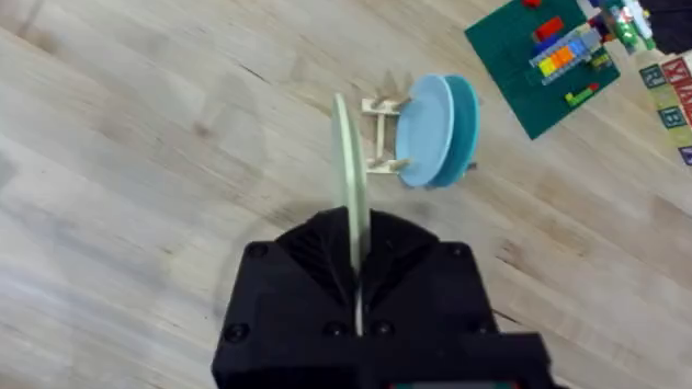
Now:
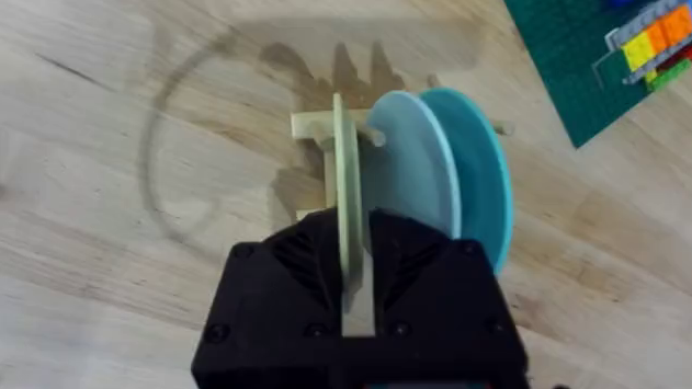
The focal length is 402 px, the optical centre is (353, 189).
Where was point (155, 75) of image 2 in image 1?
[294, 79]
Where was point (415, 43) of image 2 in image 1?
[430, 73]
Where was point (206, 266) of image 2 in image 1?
[307, 192]
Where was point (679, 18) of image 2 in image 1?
[565, 51]
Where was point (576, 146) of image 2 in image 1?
[531, 138]
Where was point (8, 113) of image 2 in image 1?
[220, 92]
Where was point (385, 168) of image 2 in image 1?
[418, 115]
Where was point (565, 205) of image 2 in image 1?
[531, 177]
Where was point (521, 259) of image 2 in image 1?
[505, 212]
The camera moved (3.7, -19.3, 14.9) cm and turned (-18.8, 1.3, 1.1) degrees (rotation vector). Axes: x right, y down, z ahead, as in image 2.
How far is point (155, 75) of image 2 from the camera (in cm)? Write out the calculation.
In image 1: (294, 79)
Lens distortion: small
With the camera's turn undone = (294, 79) rotated by (18.8, -1.3, -1.1) degrees = (270, -82)
Parallax in y = -82 - 75 = -157 px
Pixels from centre = -82 - 189 = -271 px
Depth = (focal length × move down - pixels from centre × move ahead) / parallax = (402 × (-19.3) - (-271) × 14.9) / (-157) = (-7758.6 - (-4037.9)) / (-157) = -3720.7 / (-157) = 23.7 cm
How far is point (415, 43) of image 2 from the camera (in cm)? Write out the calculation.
In image 1: (430, 73)
Lens distortion: small
With the camera's turn undone = (430, 73) rotated by (18.8, -1.3, -1.1) degrees = (429, -92)
Parallax in y = -92 - 43 = -135 px
Pixels from centre = -92 - 189 = -281 px
Depth = (focal length × move down - pixels from centre × move ahead) / parallax = (402 × (-19.3) - (-281) × 14.9) / (-135) = (-7758.6 - (-4186.9)) / (-135) = -3571.7 / (-135) = 26.5 cm
